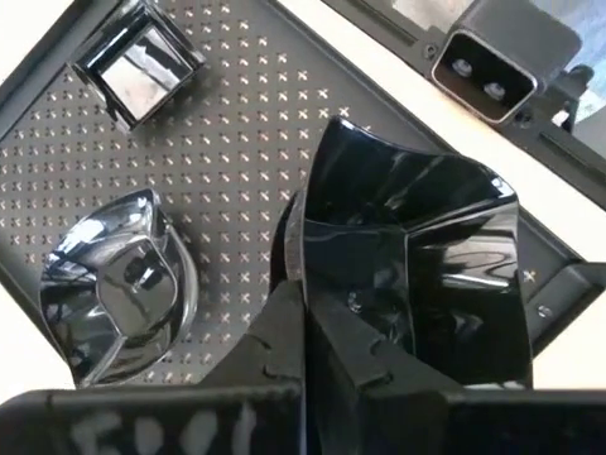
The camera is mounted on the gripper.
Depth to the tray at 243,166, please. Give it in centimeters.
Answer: roughly 23.1 cm
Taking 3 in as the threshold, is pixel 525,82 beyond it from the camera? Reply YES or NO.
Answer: YES
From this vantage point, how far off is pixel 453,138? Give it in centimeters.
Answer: roughly 22.2 cm
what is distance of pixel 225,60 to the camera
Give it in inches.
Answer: roughly 9.4 in
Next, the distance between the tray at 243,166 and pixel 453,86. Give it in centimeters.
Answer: roughly 11.6 cm
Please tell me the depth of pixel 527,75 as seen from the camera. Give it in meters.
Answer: roughly 0.172 m
